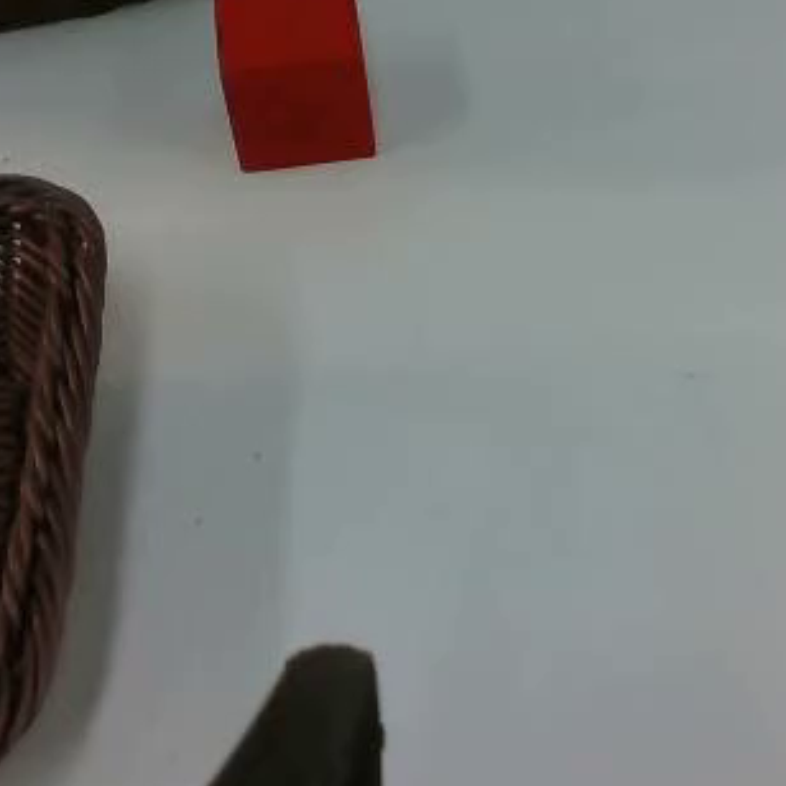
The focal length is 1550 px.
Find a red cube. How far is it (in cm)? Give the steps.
Location: (287, 29)
Edges: (222, 80), (363, 60)
Size in the image = sqrt((363 - 222)^2 + (80 - 60)^2) = 142 px
Physical size: about 4.8 cm
Depth = focal length * physical size / size in the image = 1550 * 4.8 / 142 = 52.4 cm
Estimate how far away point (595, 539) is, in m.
0.451
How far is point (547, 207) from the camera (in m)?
0.539
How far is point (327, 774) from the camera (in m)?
0.093
